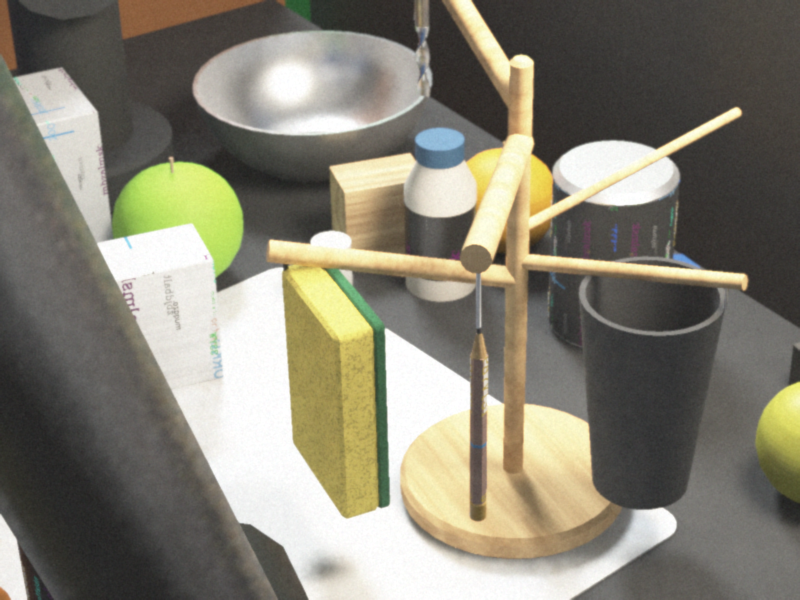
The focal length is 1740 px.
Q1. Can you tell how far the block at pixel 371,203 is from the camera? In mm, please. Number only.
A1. 1120

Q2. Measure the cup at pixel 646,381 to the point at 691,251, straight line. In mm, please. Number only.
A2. 415

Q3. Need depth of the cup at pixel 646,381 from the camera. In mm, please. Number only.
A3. 818

